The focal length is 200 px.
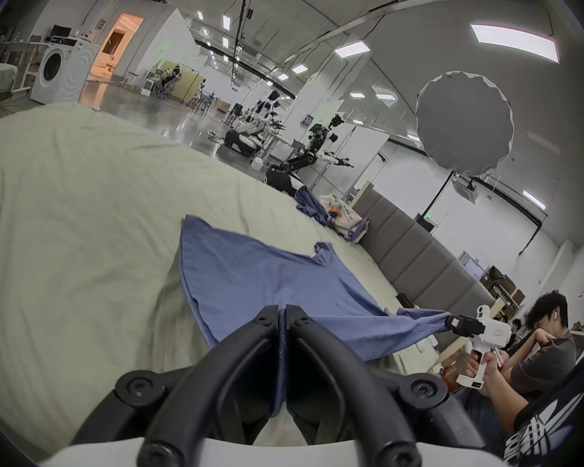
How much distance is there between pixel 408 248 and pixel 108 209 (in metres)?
1.254

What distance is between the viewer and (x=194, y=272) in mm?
329

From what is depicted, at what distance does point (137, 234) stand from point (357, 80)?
8251mm

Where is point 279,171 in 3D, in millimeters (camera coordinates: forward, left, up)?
(2792, 174, 899)

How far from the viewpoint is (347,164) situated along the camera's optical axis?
9.253ft

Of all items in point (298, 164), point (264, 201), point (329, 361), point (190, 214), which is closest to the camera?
point (329, 361)

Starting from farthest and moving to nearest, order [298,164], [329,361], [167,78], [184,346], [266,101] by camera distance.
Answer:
1. [167,78]
2. [266,101]
3. [298,164]
4. [184,346]
5. [329,361]

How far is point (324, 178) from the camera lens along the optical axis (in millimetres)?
3722

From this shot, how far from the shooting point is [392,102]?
20.980ft

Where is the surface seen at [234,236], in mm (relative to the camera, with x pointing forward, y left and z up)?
(491, 144, -8)

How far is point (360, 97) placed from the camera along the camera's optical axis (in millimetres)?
6540

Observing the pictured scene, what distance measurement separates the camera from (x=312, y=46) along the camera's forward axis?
4816 millimetres

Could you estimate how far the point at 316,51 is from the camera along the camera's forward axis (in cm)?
494.7

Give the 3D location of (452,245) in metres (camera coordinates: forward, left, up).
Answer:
(6.923, -6.997, -0.635)

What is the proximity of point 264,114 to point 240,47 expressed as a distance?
5090mm

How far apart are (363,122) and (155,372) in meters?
9.579

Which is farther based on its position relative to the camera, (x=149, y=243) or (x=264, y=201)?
(x=264, y=201)

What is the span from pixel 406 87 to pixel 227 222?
26.737ft

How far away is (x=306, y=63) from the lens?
17.716 ft

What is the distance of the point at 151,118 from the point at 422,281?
14.543 feet

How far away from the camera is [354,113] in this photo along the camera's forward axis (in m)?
7.236

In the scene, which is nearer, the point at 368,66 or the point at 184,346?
the point at 184,346

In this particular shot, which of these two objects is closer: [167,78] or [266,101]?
[266,101]
